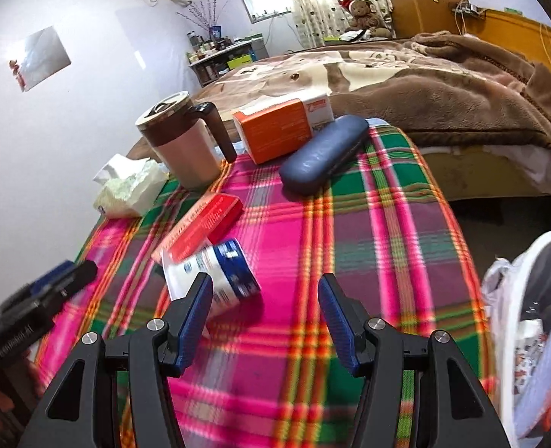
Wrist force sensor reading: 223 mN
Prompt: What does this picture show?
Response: A table with a colorful plaid cloth holds a mug-like container, a dark oblong case and several other small items, with black gripper fingers in the foreground and a bed with a brown blanket behind.

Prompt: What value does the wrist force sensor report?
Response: 223 mN

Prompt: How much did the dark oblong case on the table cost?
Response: Can't tell from the photo.

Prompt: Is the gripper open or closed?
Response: Open.

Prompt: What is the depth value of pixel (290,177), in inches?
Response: 9.8 inches

